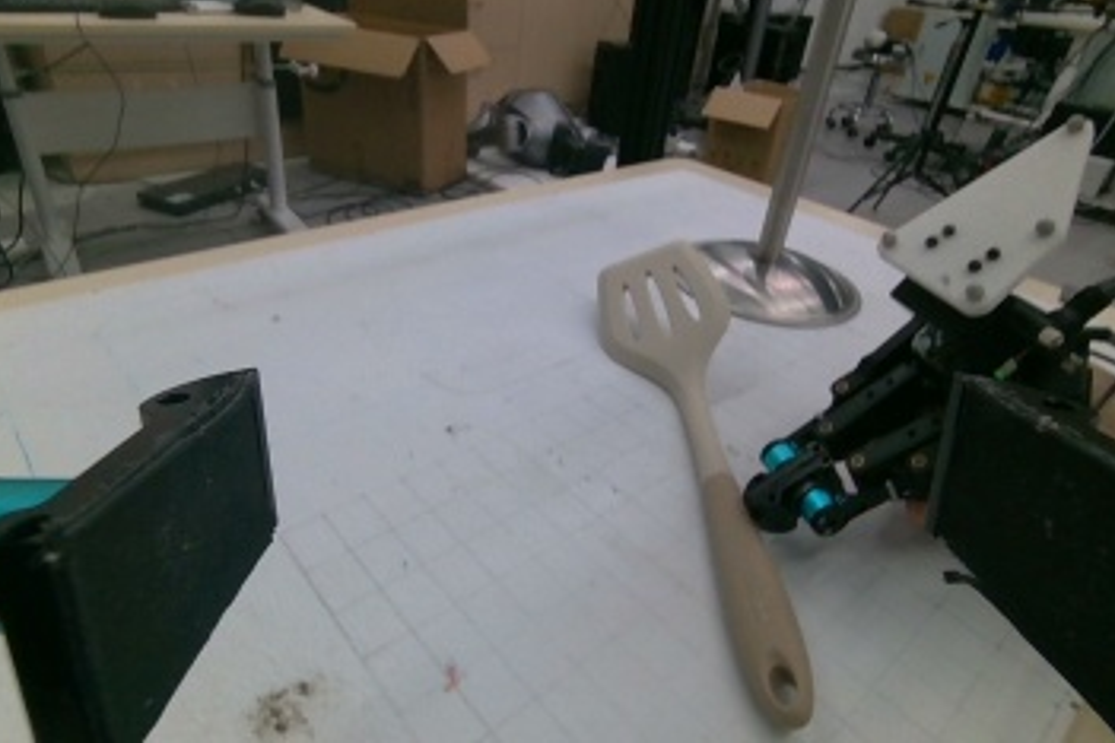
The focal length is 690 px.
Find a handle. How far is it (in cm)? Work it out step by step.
Pixel: (760, 627)
Edges: (726, 610), (784, 591)
Apparent size = sqrt((784 - 726)**2 + (610 - 591)**2) = 61 px
Real size ~ 2.3 cm
Depth = focal length * real size / apparent size = 690 * 2.3 / 61 = 26.0 cm
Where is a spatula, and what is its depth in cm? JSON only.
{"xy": [662, 325], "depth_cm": 41.8}
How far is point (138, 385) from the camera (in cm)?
36.2
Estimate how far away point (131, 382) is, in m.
0.365
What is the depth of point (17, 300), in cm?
42.6
